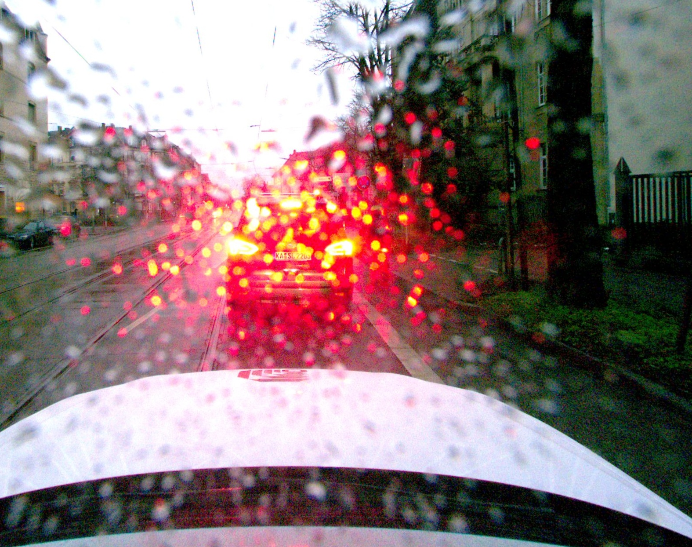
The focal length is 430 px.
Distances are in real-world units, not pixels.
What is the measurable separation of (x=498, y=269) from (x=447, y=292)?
115 inches

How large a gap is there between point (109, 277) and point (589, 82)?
9717 mm

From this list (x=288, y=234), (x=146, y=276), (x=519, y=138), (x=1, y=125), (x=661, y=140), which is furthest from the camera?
(x=1, y=125)

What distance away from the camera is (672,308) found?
6444 mm

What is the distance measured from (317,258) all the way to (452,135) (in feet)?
65.4

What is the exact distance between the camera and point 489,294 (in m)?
7.81

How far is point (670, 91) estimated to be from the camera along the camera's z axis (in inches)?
766

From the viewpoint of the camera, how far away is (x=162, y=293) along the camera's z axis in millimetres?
7535

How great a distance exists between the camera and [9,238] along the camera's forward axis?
18181 millimetres

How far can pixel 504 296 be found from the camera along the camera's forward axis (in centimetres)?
720

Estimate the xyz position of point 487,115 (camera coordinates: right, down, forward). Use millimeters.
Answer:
(6491, -7468, 20909)

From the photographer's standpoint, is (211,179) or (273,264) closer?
(273,264)

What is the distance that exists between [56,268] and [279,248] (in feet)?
28.8

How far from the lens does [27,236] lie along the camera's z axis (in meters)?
18.6

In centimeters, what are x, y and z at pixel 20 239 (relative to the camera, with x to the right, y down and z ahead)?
(-1596, -145, 1839)

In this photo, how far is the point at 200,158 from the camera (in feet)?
144

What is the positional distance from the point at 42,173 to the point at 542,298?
1551 inches

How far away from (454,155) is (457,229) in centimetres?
497

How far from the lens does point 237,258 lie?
18.2 feet

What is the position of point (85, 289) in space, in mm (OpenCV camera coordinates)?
(-5332, 359, 8023)

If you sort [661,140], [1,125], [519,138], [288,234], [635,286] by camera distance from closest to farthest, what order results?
[288,234]
[519,138]
[635,286]
[661,140]
[1,125]

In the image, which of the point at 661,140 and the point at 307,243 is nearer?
the point at 307,243

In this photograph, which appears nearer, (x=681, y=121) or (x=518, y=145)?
(x=518, y=145)
